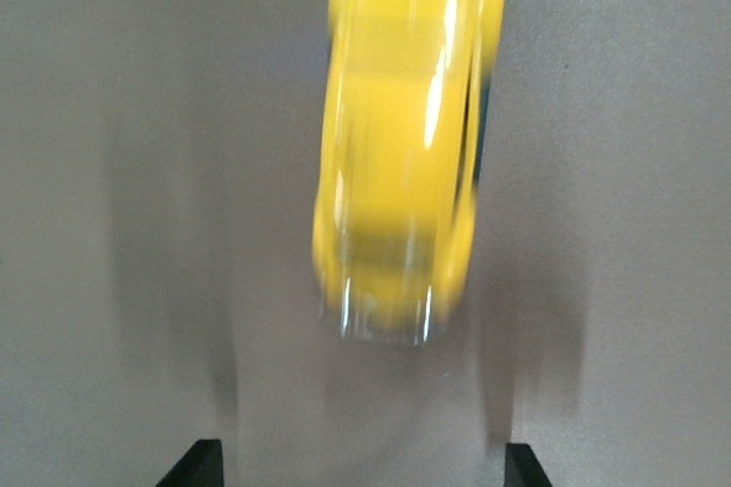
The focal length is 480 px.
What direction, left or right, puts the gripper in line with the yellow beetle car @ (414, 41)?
right

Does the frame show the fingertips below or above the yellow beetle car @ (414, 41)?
below

